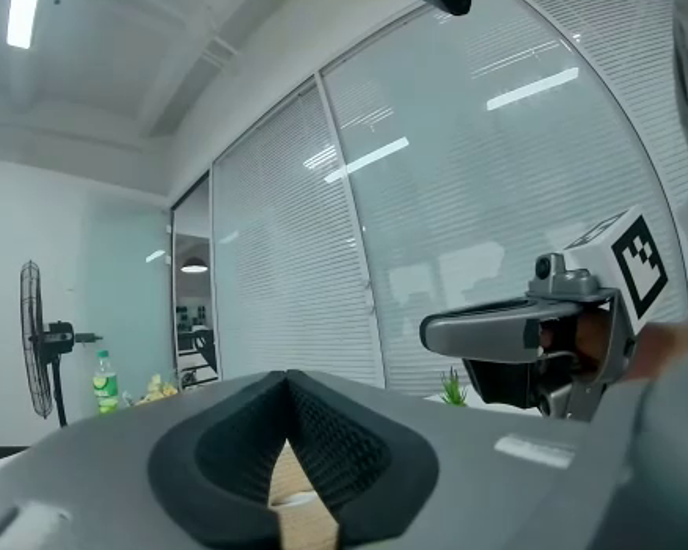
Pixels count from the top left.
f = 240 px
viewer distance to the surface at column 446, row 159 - 0.79 m
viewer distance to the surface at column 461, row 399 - 0.50 m
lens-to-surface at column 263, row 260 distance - 1.24 m
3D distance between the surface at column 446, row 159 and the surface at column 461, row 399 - 0.75 m
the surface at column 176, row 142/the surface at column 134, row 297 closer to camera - The surface at column 134, row 297
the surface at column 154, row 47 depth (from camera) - 1.11 m
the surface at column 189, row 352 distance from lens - 1.97 m
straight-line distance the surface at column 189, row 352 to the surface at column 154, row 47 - 2.98 m
